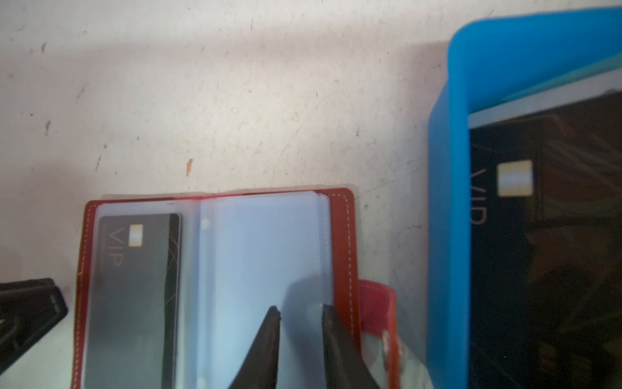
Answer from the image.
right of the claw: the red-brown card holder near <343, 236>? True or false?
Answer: true
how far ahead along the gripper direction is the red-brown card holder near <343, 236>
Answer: 2.4 cm
